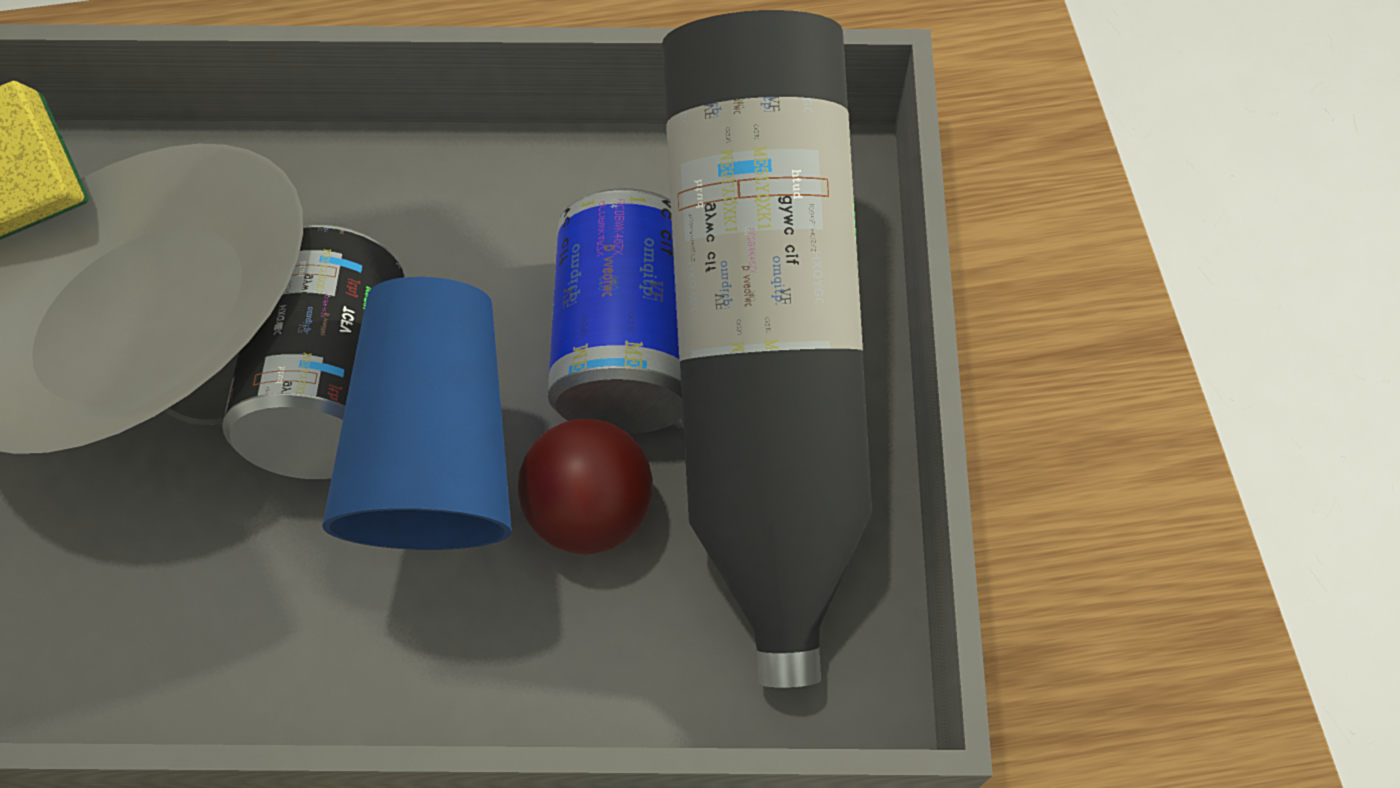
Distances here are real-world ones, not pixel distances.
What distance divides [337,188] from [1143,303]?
463 millimetres

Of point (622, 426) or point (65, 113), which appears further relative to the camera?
point (65, 113)

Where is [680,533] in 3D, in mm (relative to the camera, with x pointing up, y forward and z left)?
(-72, 697, 10)

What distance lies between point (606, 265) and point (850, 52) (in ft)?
0.628

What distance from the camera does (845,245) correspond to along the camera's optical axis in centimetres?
63.3

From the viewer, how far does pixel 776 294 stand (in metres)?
0.613

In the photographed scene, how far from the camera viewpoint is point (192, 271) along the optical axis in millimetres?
698

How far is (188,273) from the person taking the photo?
69.8cm

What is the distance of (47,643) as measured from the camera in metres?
0.672

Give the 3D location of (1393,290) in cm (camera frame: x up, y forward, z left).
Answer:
(12.1, 158.4, -80.8)

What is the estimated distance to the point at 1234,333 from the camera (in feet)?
5.117

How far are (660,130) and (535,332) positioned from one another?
5.94 inches

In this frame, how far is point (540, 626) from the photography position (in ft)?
2.218

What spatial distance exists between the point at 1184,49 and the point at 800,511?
4.447 ft

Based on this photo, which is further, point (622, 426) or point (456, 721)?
point (622, 426)

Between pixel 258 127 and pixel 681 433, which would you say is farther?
pixel 258 127

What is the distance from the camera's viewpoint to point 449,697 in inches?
26.02
